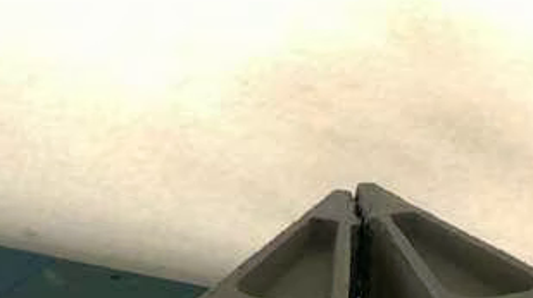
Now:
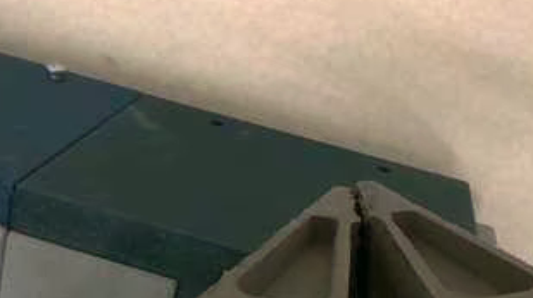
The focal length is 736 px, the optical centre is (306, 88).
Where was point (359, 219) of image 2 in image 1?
on the gripper
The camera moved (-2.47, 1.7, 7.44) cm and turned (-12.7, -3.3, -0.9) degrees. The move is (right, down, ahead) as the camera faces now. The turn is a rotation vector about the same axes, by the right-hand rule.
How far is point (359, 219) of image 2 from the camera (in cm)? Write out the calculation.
In image 1: it moves with the camera, so can't triangulate
Depth ≈ 12.3 cm
